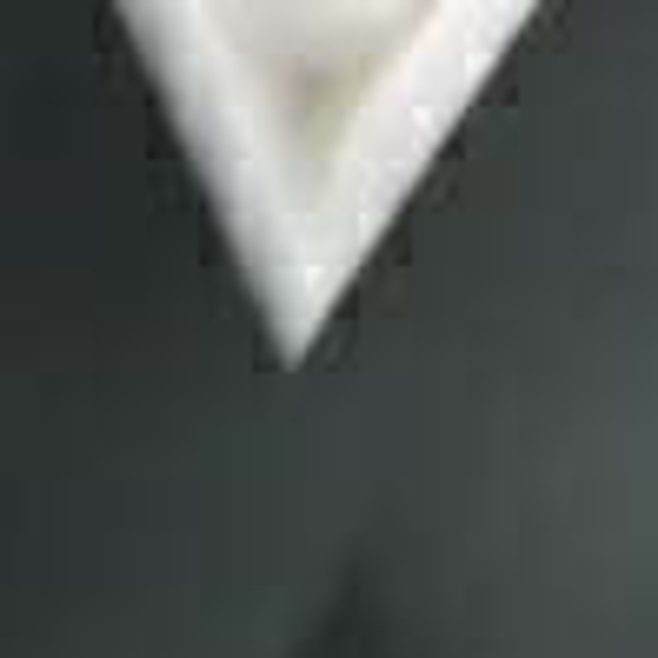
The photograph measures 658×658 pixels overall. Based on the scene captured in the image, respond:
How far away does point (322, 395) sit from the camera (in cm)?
15.9

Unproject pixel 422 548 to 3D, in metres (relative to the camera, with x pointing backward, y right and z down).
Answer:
(-0.165, 0.014, 0.019)

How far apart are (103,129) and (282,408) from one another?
0.117ft

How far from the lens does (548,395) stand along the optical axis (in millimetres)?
162

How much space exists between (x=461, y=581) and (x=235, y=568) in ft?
0.116

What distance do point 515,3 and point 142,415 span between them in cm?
6.3

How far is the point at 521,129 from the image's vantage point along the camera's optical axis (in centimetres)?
15.5

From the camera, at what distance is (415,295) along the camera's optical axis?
0.518 ft

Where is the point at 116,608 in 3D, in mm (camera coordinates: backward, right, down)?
(-162, -33, 25)

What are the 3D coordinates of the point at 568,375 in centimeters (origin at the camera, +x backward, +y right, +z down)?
(-16.2, 3.5, 0.4)

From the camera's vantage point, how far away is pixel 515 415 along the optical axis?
162 mm

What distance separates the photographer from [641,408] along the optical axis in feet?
0.537

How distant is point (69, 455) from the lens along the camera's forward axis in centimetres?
15.7

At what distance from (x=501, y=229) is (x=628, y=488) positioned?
0.102 feet

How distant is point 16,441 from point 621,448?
0.092 m

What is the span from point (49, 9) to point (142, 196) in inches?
0.77

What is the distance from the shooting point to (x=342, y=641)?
167mm

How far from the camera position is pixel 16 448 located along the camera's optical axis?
0.510 feet
